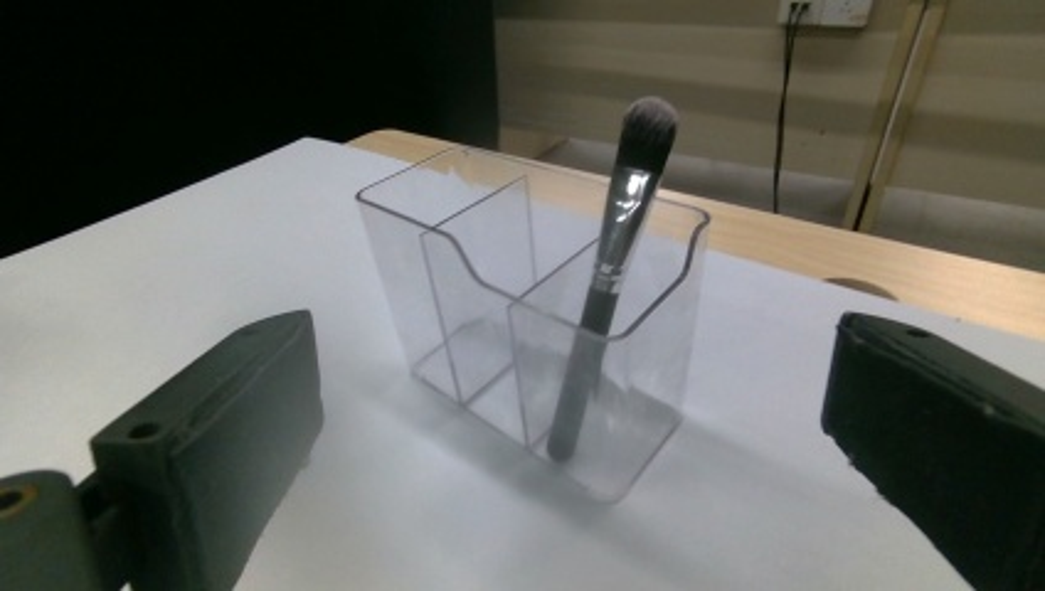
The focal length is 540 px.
* **true width of the organizer:** 5.2in
* **the organizer depth from viewpoint:** 8.6in
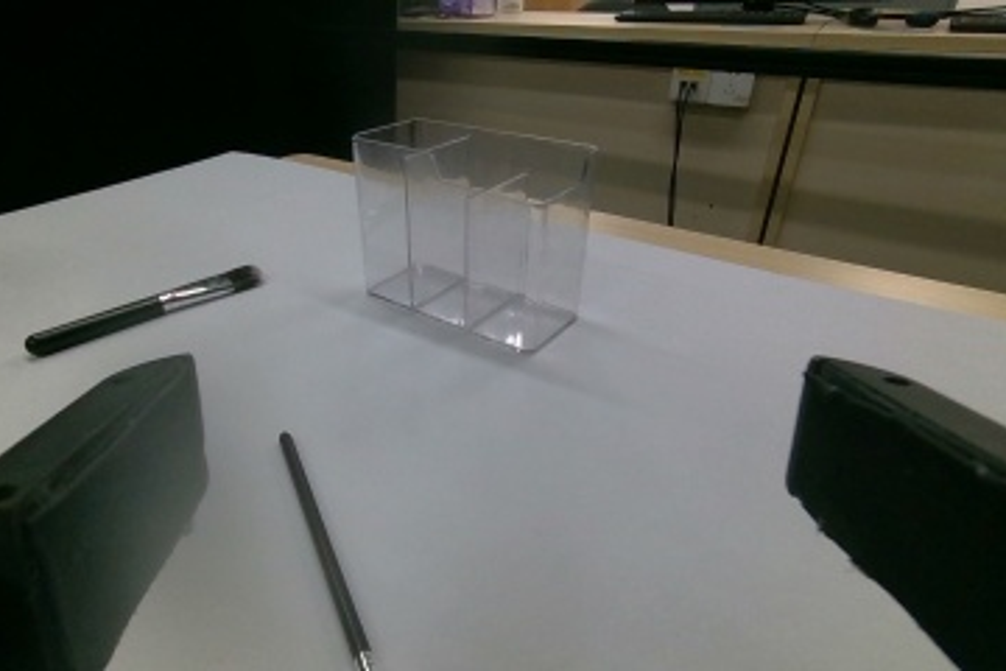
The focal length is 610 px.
* **the organizer at 476,194 depth from viewpoint:** 11.9in
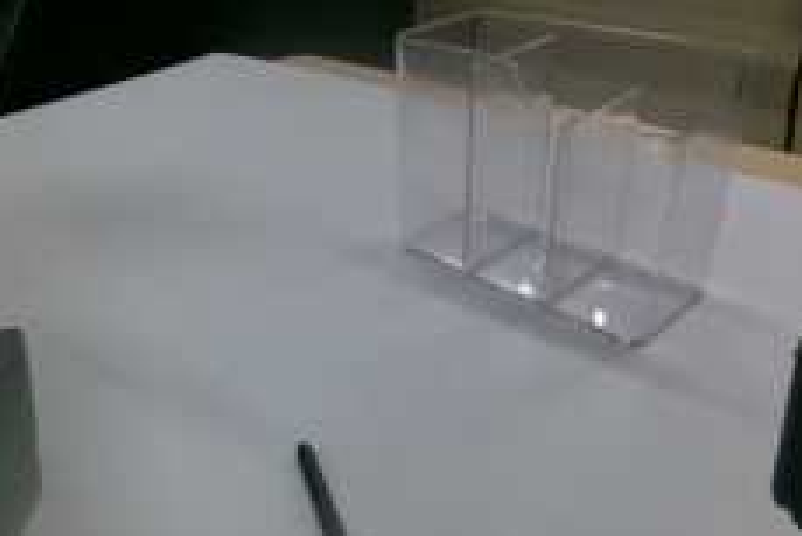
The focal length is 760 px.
* **the organizer depth from viewpoint:** 10.6in
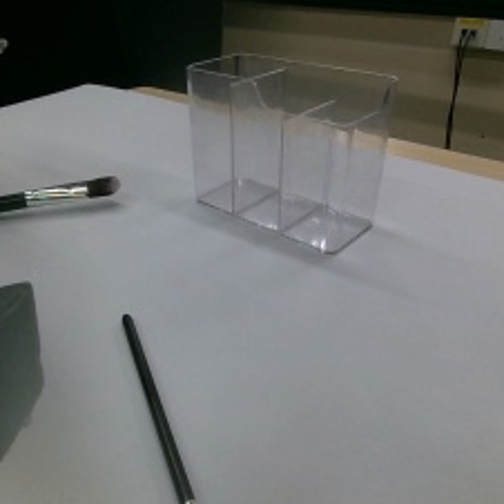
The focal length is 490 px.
* **the makeup brush depth from viewpoint:** 14.5in
